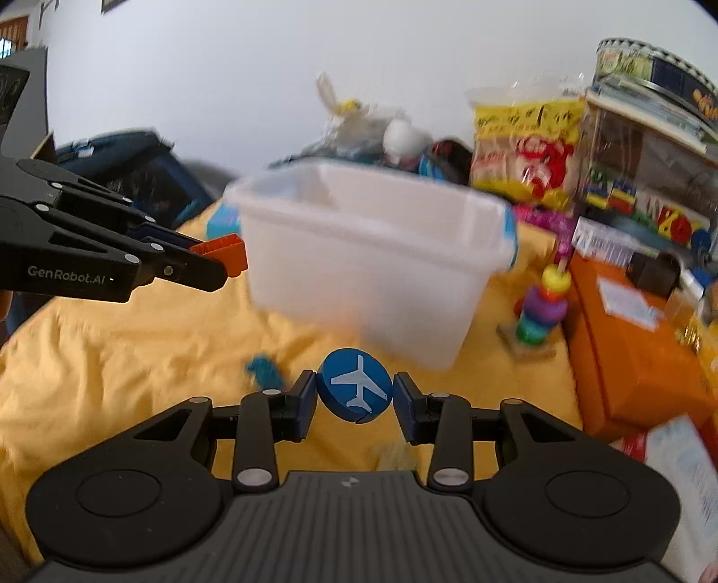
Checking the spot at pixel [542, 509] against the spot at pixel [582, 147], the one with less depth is the spot at pixel [542, 509].
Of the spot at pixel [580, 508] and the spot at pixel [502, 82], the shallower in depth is the spot at pixel [580, 508].
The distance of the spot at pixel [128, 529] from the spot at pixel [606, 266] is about 473 mm.
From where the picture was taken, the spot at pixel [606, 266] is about 337 mm away.
